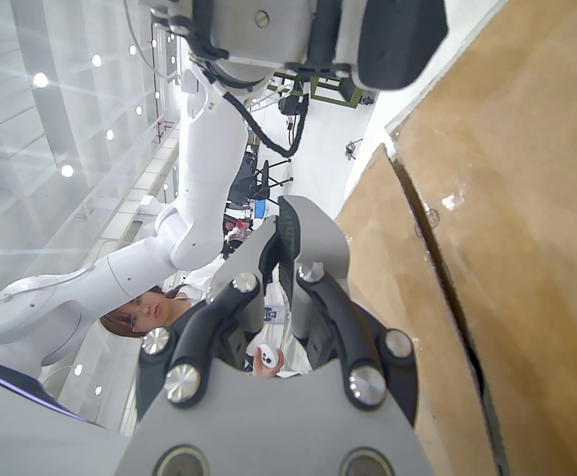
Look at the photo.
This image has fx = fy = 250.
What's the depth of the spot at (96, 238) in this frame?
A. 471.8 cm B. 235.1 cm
A. 471.8 cm
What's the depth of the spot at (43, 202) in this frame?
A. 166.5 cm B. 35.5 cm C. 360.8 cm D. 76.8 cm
C. 360.8 cm
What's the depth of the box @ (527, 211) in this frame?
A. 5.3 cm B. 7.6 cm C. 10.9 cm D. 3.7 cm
B. 7.6 cm
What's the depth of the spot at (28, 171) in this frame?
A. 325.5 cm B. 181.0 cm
A. 325.5 cm
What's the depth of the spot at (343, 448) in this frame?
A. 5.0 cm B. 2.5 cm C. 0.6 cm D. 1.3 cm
A. 5.0 cm
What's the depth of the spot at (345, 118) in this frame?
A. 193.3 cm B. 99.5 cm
A. 193.3 cm
